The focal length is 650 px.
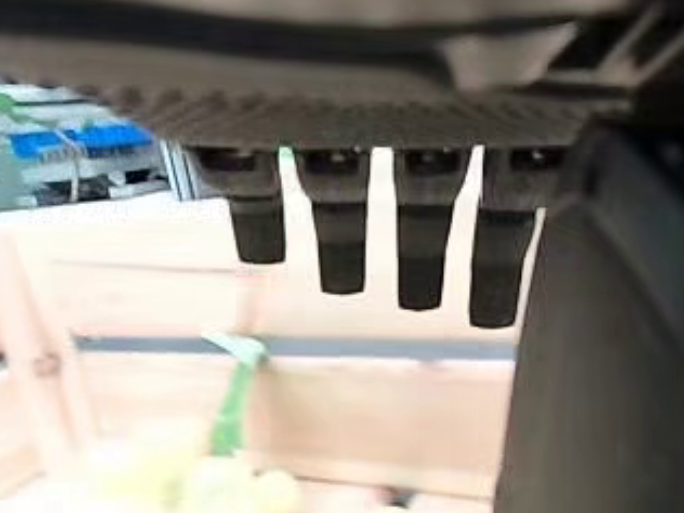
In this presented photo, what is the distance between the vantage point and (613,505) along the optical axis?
2.19 inches

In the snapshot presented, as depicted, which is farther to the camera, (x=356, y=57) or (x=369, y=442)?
(x=369, y=442)

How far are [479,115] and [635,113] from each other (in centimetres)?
1.4

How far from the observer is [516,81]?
0.058 meters

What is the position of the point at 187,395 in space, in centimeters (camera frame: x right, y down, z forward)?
(-7.9, 7.1, 33.4)

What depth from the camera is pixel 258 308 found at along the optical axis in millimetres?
312

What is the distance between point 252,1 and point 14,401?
0.335m

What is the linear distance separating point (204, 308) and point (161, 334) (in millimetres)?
32

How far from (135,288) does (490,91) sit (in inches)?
12.04

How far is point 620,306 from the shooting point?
0.055 m

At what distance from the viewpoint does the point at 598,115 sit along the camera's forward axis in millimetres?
61

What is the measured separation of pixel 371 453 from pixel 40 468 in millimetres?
175

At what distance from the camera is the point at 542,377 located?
64 millimetres

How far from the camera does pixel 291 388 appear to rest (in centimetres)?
30.9

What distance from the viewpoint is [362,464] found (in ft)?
0.971

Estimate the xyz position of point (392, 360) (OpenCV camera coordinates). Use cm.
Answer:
(2.3, 4.6, 28.5)

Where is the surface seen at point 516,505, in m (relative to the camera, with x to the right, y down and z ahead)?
(0.019, 0.027, 0.069)

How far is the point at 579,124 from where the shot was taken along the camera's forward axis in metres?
0.064

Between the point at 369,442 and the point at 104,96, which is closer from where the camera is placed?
the point at 104,96

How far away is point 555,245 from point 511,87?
0.015 m
